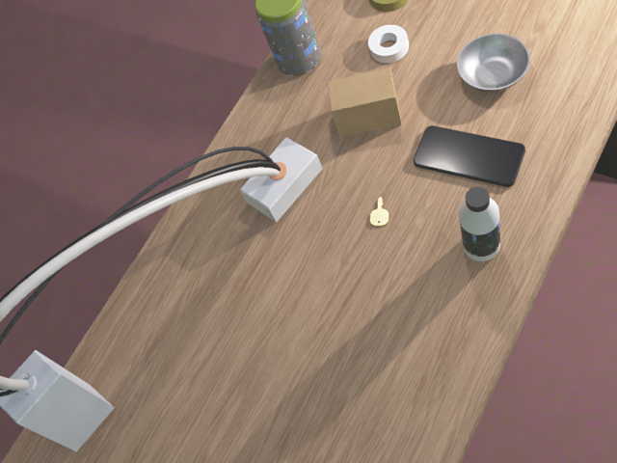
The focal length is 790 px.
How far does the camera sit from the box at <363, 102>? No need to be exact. 1187 mm
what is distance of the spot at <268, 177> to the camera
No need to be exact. 1198 mm
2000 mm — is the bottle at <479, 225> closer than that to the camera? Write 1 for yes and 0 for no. 1
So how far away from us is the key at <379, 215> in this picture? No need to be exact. 1169 mm
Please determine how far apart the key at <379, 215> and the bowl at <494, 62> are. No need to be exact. 318 mm
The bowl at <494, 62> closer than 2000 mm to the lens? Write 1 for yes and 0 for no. 1
